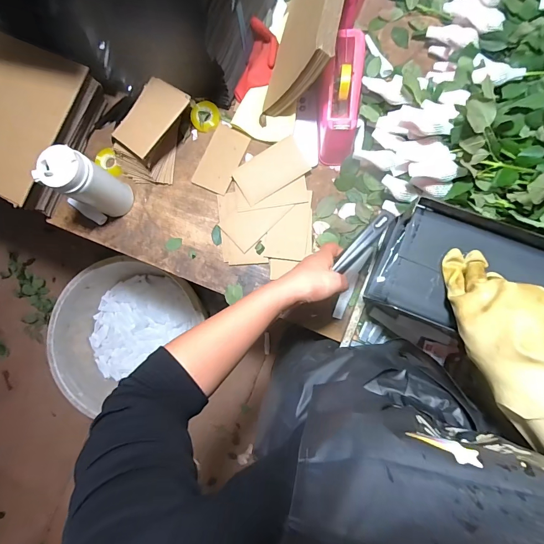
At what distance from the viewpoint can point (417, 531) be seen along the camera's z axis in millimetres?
202

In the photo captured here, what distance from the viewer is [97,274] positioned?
115.9cm

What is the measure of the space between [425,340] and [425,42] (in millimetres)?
568

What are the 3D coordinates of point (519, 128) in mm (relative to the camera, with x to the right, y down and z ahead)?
(357, -209, 483)

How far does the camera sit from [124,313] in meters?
1.218

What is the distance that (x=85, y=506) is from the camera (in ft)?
0.777

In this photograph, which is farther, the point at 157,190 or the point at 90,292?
the point at 90,292

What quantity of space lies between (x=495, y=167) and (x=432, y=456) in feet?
1.419

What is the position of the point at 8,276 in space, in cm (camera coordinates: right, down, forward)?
(-125.0, 1.6, 149.1)

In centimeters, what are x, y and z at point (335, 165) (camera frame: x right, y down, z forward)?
(12.0, -20.5, 62.3)

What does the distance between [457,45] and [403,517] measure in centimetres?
69.9

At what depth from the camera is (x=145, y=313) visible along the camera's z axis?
1224 millimetres

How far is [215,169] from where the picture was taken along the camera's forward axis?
639mm

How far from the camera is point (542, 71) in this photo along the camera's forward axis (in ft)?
1.740

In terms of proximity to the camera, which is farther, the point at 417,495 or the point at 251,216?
the point at 251,216

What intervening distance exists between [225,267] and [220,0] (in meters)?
0.423

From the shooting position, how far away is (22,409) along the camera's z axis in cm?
163.0

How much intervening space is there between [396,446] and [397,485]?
0.026 m

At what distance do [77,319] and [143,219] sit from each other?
0.715 metres

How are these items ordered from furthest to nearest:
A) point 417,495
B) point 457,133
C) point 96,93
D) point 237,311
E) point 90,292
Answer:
point 90,292 → point 96,93 → point 457,133 → point 237,311 → point 417,495

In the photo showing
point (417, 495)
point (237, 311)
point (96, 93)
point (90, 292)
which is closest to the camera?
point (417, 495)

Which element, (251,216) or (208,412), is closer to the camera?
(251,216)

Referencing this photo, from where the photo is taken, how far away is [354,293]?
60.4 cm
